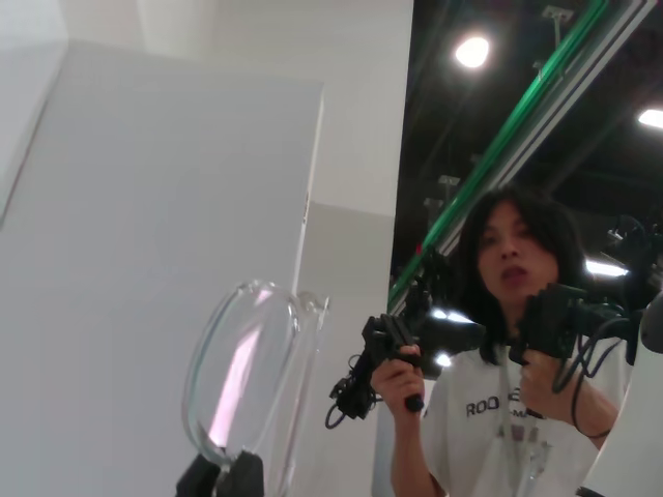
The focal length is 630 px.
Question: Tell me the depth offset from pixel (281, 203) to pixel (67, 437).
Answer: -15.7cm

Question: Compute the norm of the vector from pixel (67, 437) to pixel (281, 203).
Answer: 39.6cm

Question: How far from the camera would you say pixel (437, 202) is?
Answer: 523.3cm

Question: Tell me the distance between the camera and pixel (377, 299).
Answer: 197.3cm

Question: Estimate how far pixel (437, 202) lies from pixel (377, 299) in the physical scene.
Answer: 339.7cm

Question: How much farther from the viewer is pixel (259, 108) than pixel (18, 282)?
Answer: 15.2cm

